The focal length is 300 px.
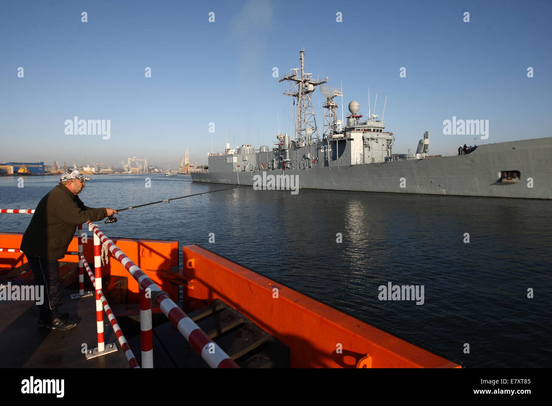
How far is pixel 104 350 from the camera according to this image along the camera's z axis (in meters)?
3.31

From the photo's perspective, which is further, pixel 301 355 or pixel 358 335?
pixel 301 355

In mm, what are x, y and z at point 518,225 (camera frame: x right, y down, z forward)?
(13374, 1229, 16578)

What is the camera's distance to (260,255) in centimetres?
1284

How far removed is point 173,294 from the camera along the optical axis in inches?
268

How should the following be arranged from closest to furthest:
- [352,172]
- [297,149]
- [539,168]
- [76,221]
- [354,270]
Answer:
[76,221] → [354,270] → [539,168] → [352,172] → [297,149]

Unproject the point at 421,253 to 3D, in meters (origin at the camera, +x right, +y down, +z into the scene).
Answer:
(5.95, 2.05, 12.27)

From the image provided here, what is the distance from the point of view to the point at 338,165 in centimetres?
4209

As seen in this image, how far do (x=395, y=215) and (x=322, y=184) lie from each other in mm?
22751

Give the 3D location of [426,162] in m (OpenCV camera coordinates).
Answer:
(15.68, -4.26, 31.25)

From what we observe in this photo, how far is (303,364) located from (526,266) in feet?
34.4

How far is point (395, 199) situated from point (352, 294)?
2351 centimetres

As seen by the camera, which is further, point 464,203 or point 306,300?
point 464,203

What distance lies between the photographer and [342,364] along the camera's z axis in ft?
10.7

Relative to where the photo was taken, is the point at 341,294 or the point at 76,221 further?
the point at 341,294

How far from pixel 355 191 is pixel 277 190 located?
15.3 meters

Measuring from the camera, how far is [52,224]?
379 centimetres

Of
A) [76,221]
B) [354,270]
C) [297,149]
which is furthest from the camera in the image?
[297,149]

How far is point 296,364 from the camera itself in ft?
13.0

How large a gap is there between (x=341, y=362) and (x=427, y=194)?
108 feet

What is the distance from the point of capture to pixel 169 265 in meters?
6.81

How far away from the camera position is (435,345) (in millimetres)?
6113

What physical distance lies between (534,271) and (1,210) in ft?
48.3
